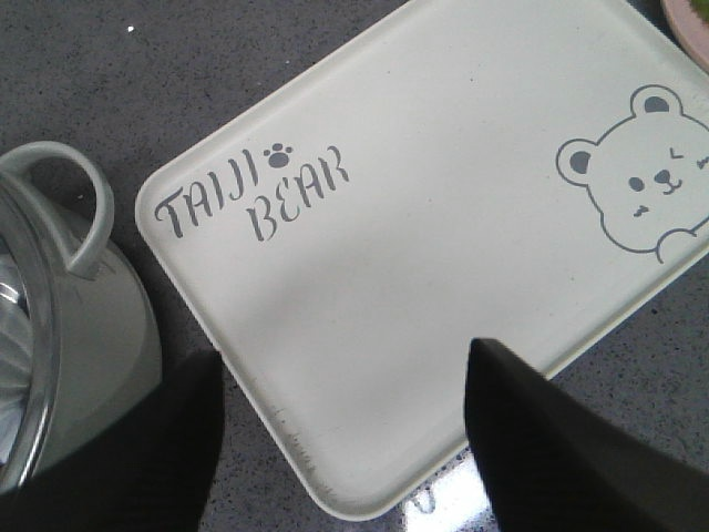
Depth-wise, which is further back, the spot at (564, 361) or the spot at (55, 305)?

spot at (564, 361)

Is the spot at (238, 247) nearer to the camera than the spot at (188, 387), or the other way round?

spot at (188, 387)

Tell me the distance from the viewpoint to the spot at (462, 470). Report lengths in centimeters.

33.2

